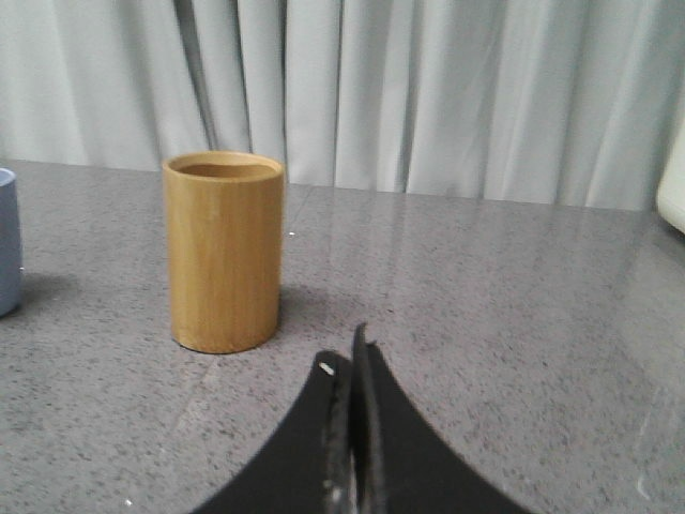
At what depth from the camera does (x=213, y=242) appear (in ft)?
1.124

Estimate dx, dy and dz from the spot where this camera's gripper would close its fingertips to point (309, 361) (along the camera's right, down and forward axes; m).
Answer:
(-0.024, 0.051, 0.258)

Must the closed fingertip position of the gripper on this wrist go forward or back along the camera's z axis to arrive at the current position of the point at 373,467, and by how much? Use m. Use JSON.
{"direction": "back", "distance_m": 0.045}

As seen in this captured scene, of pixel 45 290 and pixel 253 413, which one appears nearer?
pixel 253 413

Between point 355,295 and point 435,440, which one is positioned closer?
point 435,440

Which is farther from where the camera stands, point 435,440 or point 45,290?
point 45,290

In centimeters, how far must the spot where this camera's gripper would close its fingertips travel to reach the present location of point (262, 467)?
4.7

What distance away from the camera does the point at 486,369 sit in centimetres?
37.7

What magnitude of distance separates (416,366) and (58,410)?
23.1cm

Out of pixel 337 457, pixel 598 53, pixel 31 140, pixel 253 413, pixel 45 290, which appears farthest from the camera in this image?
pixel 31 140

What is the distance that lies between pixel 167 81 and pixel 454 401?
60.9 centimetres

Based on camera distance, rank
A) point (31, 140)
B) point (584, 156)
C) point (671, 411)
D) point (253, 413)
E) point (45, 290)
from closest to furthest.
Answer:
point (253, 413) < point (671, 411) < point (45, 290) < point (584, 156) < point (31, 140)

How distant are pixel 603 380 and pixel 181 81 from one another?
0.631 m

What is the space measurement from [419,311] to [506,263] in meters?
0.156

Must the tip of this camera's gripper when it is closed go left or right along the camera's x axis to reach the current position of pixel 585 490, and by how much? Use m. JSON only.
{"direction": "right", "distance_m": 0.127}

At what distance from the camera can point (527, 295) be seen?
0.491 m

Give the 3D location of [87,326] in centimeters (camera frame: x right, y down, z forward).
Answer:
(-19.2, 6.2, 40.4)

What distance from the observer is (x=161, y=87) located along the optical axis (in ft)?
2.483

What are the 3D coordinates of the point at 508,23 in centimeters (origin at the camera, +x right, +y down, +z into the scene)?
(21.8, -28.4, 68.2)

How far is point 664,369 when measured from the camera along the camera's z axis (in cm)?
38.9

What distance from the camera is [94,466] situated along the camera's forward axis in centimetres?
28.0

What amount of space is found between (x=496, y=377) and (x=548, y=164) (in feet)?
1.476

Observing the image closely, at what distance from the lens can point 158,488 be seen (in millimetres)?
268

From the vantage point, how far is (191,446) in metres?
0.296

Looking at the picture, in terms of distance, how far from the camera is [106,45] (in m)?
0.737

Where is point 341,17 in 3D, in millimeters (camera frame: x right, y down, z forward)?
(4, -298, 697)

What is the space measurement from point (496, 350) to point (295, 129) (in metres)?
0.473
